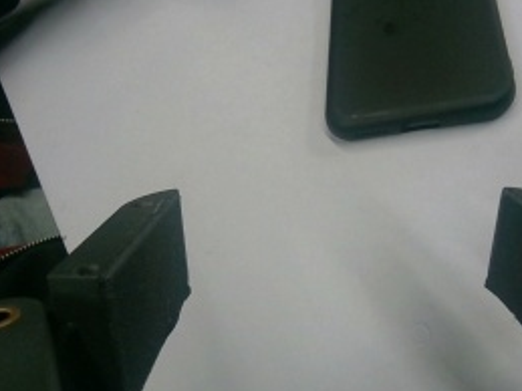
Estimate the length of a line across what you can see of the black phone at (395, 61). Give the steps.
Physical size ≈ 7.8 cm
Edge pixels: (329, 61), (508, 61)
Size in pixels = 508 - 329 = 179 px
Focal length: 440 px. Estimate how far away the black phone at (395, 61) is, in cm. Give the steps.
Distance = focal length × physical size / size in pixels = 440 × 7.8 / 179 = 19.2 cm
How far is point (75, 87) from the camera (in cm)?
28.5
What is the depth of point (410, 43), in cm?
19.5
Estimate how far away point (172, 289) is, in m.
0.09
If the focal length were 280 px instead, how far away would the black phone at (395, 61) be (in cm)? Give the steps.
Distance = focal length × physical size / size in pixels = 280 × 7.8 / 179 = 12.2 cm
